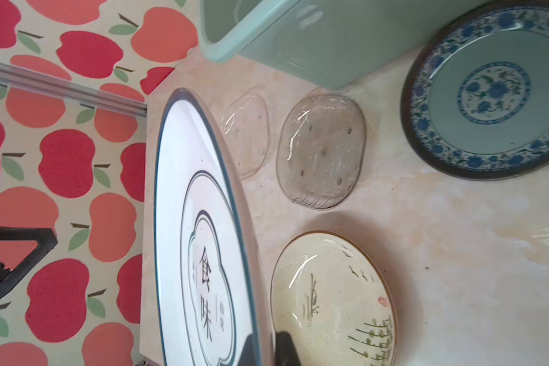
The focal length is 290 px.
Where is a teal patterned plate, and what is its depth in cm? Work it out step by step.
Position in the image: (511, 80)
Edges: (470, 12), (546, 163)
Span in pixels = √((546 - 470)² + (163 - 12)²) = 169 px
Physical span ≈ 14.8 cm
Depth = focal length × physical span / span in pixels = 290 × 14.8 / 169 = 25.4 cm
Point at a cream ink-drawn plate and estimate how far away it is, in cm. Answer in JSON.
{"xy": [330, 299], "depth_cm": 37.6}
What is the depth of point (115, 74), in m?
0.820
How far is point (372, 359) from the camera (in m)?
0.324
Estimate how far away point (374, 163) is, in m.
0.351
